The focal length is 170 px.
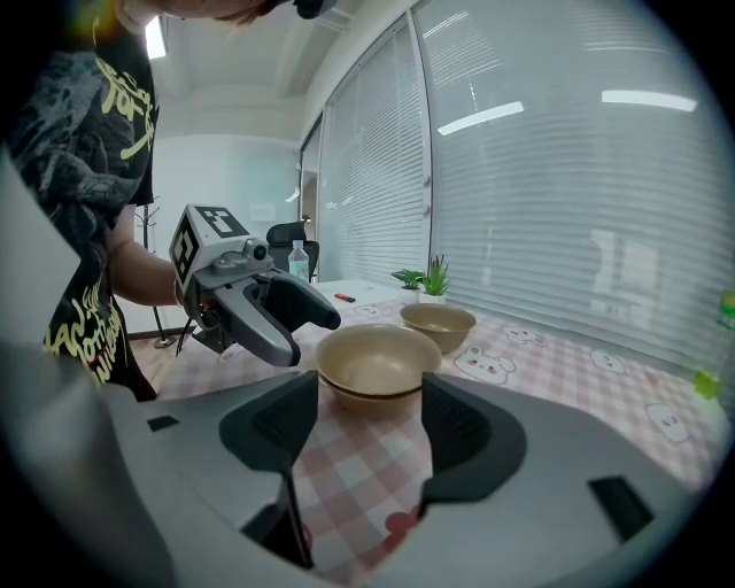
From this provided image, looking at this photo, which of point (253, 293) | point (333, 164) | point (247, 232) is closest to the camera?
point (253, 293)

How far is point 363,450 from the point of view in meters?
0.105

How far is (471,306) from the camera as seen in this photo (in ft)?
1.466

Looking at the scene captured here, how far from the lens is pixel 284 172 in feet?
5.791

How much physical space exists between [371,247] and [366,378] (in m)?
0.684

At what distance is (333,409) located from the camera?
0.144m

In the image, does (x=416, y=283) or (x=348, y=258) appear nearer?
(x=416, y=283)

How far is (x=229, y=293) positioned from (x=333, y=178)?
1218mm

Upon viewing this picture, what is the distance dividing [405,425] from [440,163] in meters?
0.642

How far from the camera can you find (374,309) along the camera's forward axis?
430mm

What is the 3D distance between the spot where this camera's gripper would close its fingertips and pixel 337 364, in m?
0.080

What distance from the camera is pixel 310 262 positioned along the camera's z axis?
3.122 ft

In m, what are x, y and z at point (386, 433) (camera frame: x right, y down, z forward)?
(0.015, 0.119, 0.120)

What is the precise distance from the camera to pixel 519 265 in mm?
332

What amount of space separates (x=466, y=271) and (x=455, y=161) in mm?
334

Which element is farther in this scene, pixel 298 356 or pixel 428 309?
pixel 428 309

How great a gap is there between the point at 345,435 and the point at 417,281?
393 millimetres

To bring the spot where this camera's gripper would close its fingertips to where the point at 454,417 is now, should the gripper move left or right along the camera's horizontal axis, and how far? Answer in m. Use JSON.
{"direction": "right", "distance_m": 0.043}

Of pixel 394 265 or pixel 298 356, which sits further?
pixel 394 265

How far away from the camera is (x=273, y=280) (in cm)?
19.3

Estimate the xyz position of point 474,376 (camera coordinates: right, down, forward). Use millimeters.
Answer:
(133, 106, 184)

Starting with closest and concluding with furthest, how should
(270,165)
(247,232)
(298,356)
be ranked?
(298,356), (247,232), (270,165)

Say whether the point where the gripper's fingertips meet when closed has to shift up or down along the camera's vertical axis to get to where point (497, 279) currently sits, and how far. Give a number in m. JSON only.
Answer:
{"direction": "up", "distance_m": 0.083}

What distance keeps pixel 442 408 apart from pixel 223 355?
0.291m

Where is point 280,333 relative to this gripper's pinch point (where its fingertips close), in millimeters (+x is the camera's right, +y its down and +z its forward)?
(-61, -20, 17)

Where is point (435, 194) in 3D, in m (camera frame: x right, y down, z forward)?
(0.211, -0.303, 0.482)

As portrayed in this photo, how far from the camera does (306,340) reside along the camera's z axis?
0.272 meters
